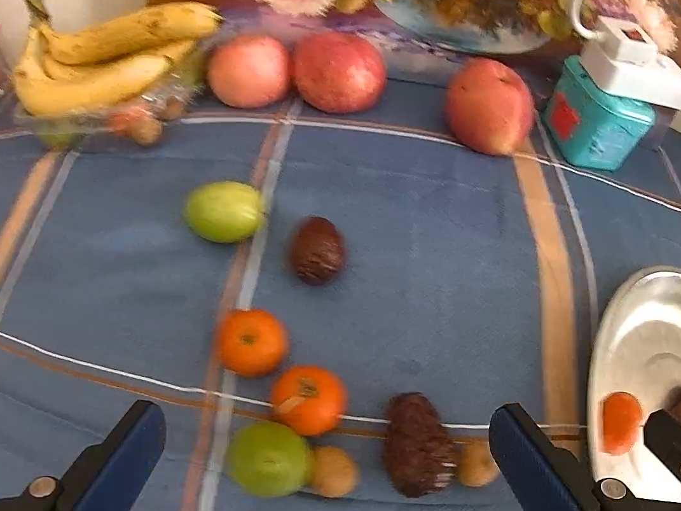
If something is placed just right of the brown scaly fruit seen at (415, 442) in the picture, is it on the side of the brown scaly fruit seen at (415, 442) that faces the green fruit seen at (268, 459)? no
Calling sorted(objects, key=lambda o: o.y) on pixel coordinates with y pointing down, which is first, the brown scaly fruit seen at (415, 442) or the dark brown fruit seen at (316, 249)? the dark brown fruit
